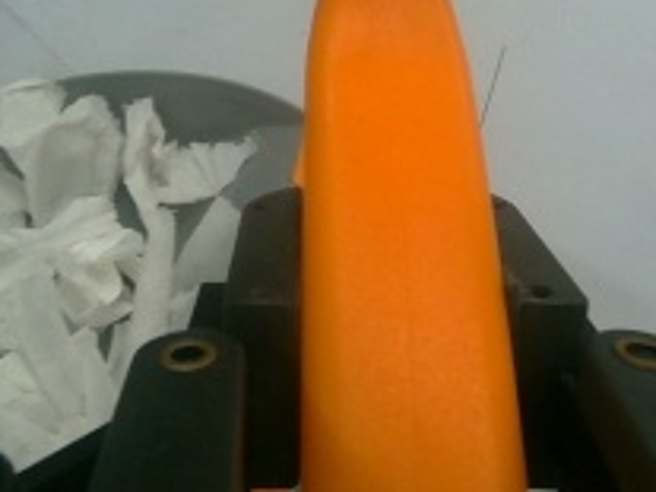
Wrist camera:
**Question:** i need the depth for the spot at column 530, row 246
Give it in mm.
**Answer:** 90 millimetres

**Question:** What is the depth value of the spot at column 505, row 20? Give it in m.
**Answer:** 0.28 metres

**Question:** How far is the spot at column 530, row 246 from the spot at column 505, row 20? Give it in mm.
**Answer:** 212 millimetres

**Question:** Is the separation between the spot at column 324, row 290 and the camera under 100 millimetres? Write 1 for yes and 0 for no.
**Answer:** 1

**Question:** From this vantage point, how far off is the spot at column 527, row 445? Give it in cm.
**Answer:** 8 centimetres

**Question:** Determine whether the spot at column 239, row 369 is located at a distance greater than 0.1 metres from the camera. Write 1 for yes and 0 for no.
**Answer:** 0

